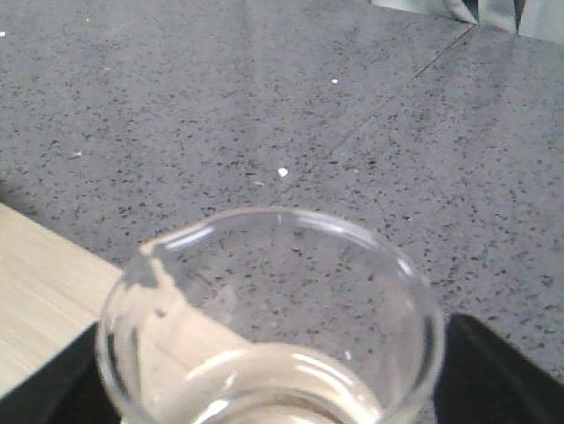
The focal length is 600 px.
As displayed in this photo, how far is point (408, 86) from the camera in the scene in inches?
13.23

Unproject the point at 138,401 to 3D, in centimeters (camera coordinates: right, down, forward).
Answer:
(-2.1, 2.8, 9.0)

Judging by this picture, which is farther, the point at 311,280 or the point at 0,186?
the point at 0,186

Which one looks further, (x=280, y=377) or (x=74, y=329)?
(x=74, y=329)

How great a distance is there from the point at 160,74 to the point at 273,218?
0.264m

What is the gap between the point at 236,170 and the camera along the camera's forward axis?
265 millimetres

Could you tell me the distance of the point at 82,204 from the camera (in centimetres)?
24.2

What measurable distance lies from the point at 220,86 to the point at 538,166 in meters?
0.170

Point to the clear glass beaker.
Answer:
[273, 368]

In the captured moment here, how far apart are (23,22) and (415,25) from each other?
26.8cm

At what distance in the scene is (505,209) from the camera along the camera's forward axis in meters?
0.242

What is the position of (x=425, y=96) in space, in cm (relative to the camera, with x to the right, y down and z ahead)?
(7.8, -6.3, 32.6)

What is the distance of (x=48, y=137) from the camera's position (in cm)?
28.6

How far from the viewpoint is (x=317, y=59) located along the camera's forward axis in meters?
0.366

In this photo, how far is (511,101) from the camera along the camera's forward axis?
0.321 metres

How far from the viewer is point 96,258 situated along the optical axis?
0.187 m

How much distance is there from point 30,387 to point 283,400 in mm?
62

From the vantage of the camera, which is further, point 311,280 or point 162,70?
point 162,70
